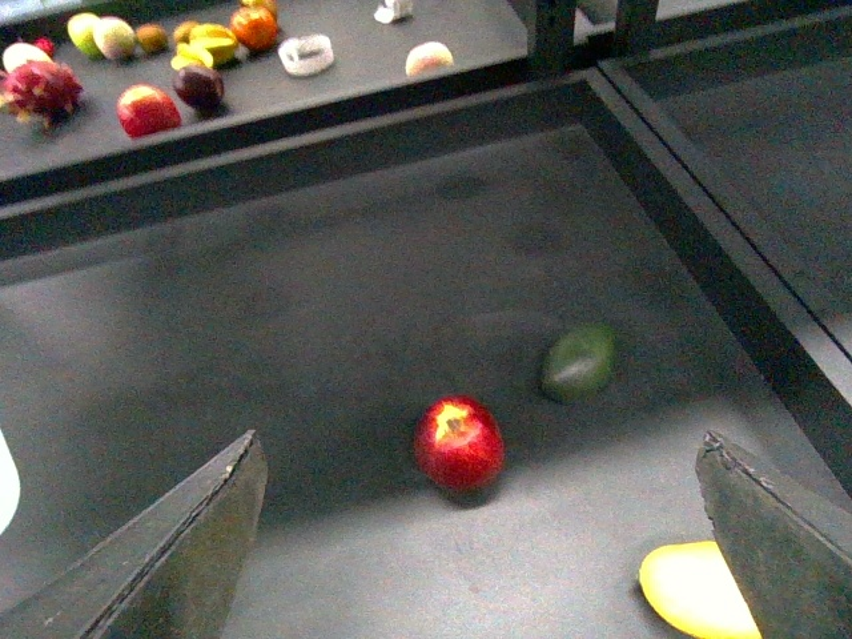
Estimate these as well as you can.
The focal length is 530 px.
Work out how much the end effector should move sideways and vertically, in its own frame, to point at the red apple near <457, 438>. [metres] right by 0.015, then down by 0.216
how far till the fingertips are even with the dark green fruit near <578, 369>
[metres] 0.308
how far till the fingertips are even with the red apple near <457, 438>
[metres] 0.241
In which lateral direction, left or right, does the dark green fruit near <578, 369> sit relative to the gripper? right
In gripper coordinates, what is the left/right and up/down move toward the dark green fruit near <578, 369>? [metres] right by 0.124, then down by 0.196
